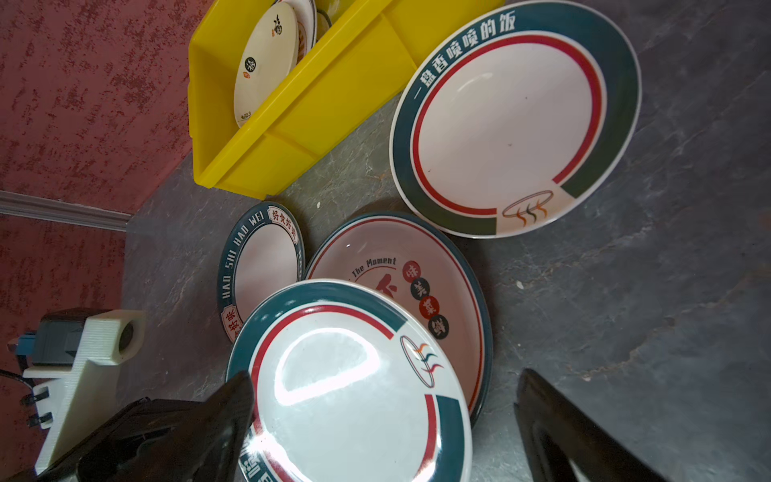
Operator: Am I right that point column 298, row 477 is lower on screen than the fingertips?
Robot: yes
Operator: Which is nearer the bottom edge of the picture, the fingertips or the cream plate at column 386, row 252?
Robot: the fingertips
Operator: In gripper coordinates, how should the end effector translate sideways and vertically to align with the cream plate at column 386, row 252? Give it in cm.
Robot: 0.4 to the right, then 3.8 down
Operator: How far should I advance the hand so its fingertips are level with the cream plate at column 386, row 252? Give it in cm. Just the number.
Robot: 15.8
